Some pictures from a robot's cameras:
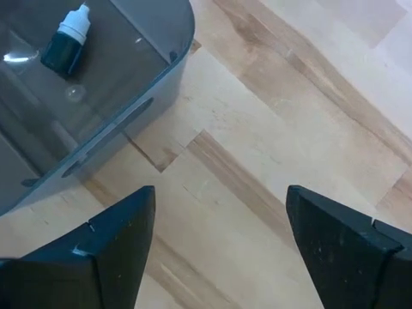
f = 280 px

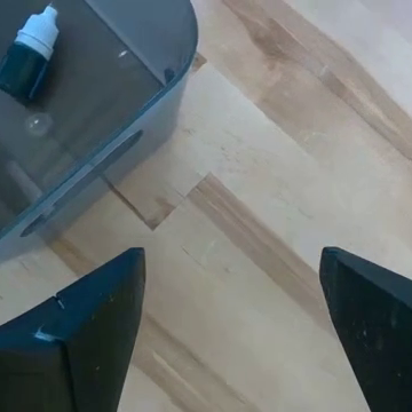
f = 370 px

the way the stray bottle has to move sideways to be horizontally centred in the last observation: right.
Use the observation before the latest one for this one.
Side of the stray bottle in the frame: left.
